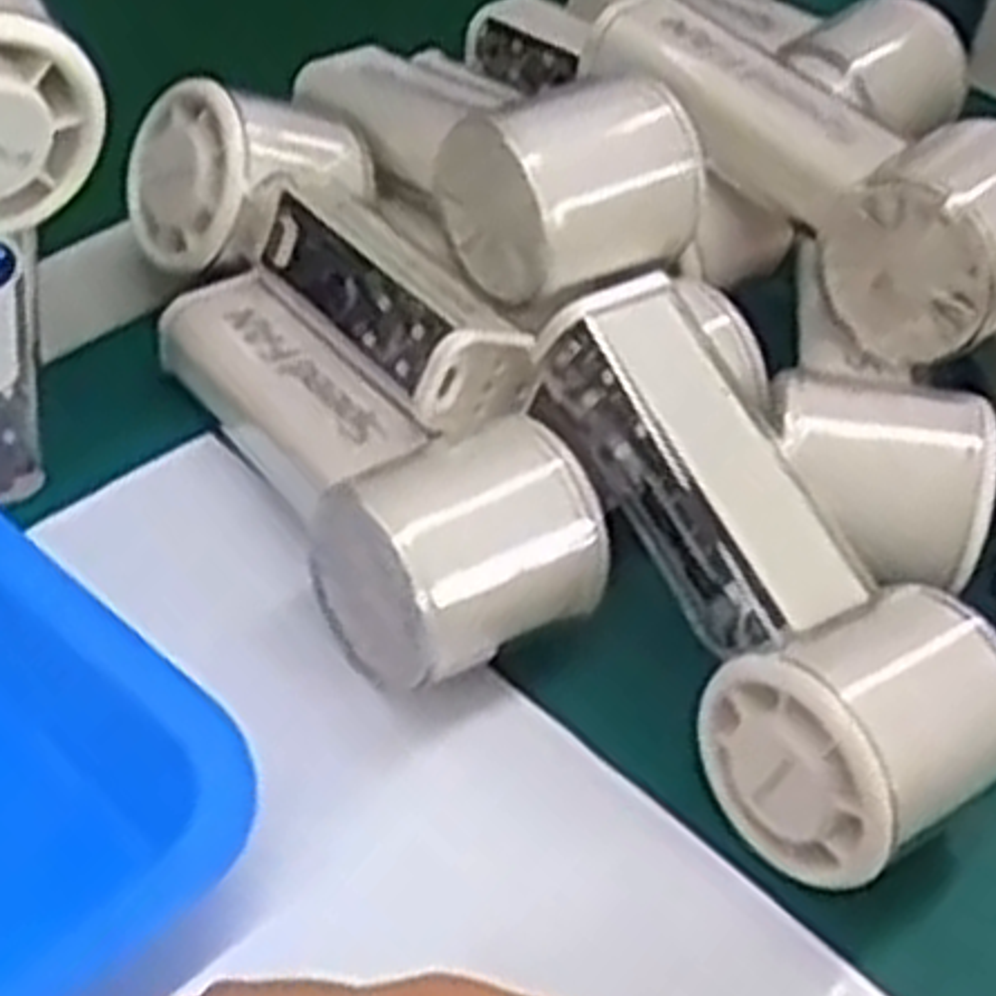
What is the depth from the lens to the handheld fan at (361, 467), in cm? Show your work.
Edge pixels: (240, 274), (487, 663)
Physical size across the line of sight ≈ 12.4 cm
Size in pixels = √((487 − 240)² + (663 − 274)²) = 461 px
Focal length ≈ 1730 px
Distance = focal length × physical size ÷ size in pixels = 1730 × 12.4 ÷ 461 = 46.5 cm
